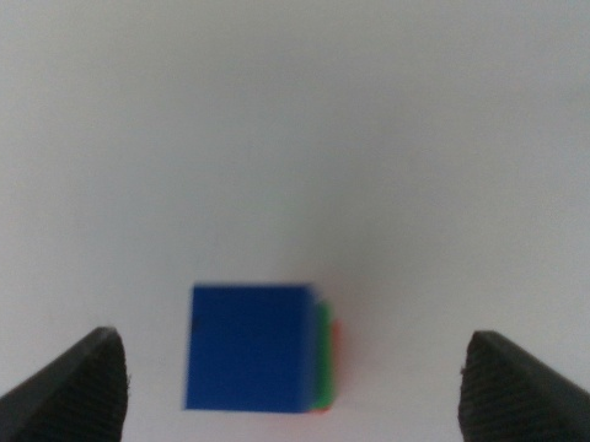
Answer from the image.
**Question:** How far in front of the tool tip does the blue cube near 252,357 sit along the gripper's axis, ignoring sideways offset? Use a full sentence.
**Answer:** Looking down the gripper's axis, the fingertips are behind the blue cube near 252,357 by 82 mm.

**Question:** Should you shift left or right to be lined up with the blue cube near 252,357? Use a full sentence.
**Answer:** To reach the blue cube near 252,357, the hand has to go left.

